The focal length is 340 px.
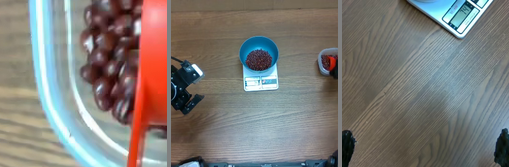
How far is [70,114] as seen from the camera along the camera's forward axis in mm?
109

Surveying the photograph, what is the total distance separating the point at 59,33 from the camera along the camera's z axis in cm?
11.1

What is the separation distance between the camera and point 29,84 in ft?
0.678

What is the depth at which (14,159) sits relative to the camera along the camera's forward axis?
21.9 centimetres

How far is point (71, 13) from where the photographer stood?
11.4cm

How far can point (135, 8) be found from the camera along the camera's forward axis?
11.7 centimetres

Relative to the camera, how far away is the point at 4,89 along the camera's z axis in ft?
0.708

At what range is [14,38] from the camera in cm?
20.8

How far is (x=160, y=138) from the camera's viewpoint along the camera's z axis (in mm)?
169

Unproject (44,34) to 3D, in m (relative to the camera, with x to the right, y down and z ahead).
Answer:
(-0.011, -0.015, 0.108)
